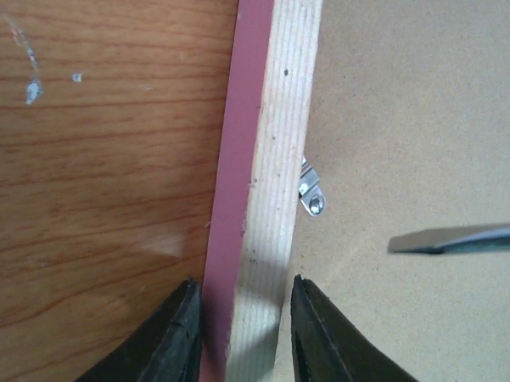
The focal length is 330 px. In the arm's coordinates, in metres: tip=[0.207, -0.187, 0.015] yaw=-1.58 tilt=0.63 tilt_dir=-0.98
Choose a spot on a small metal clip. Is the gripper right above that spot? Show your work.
Small metal clip: pixel (311, 195)
Where the gripper would land: (246, 300)
Error right in the image: about 0.027 m
Error up in the image: about 0.028 m
Image right, in the arm's axes = (cos(yaw), sin(yaw)) = (cos(-1.58), sin(-1.58)) = (-0.009, -1.000)
Image up, in the arm's axes = (-sin(yaw), cos(yaw)) = (1.000, -0.009)
Move = error right * image right + error up * image up = 0.027 * (-0.009, -1.000) + 0.028 * (1.000, -0.009) = (0.028, -0.027) m
Goal = tip + move = (0.207, -0.187) + (0.028, -0.027) = (0.235, -0.214) m
Distance to move = sqrt(0.028^2 + (-0.027)^2) = 0.039 m
Lined up (within 0.02 m)? 0.039 >= 0.02, so no
